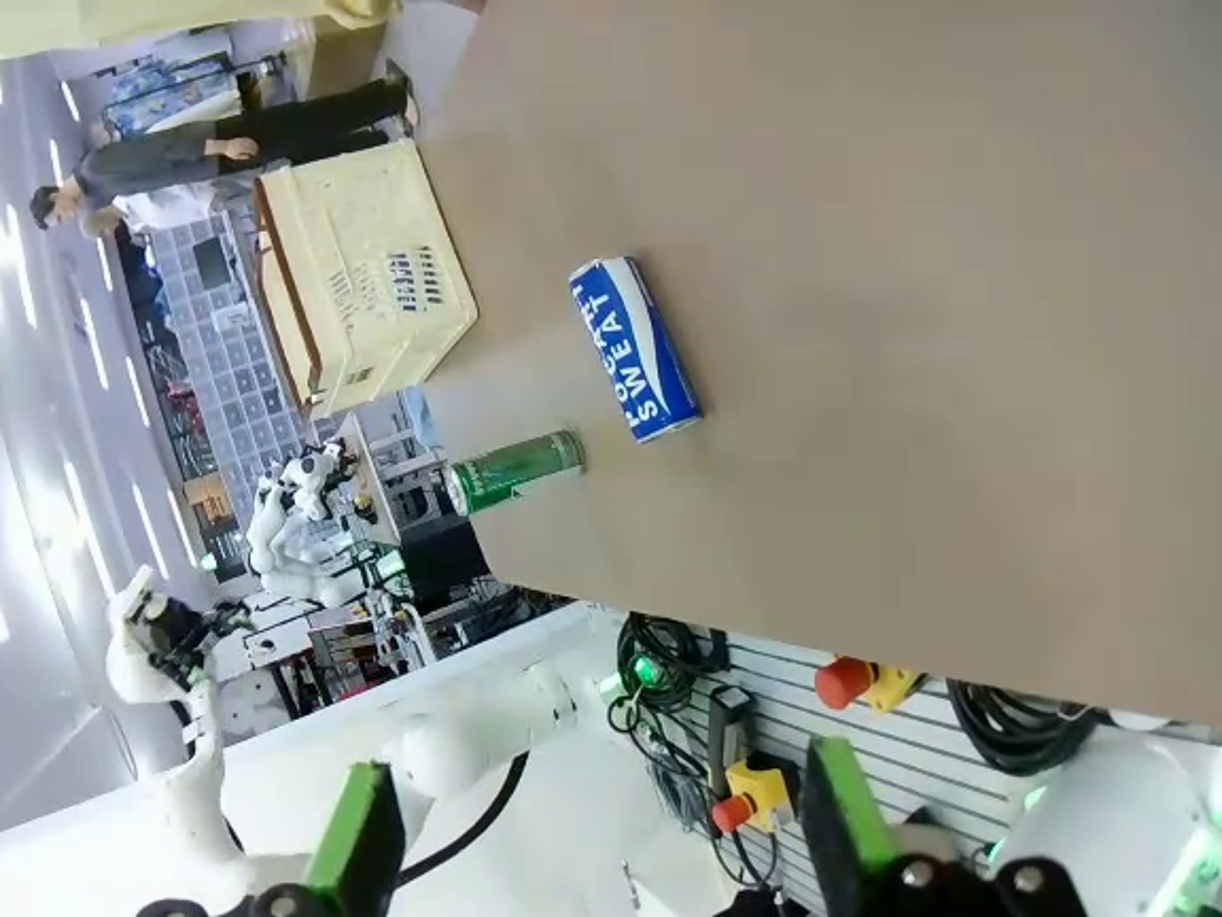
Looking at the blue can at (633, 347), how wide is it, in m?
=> 0.048 metres.
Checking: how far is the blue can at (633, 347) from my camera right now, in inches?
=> 20.1 inches.
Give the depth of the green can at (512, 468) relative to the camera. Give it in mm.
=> 720 millimetres.
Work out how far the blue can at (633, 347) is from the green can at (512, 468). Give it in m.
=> 0.238 metres.
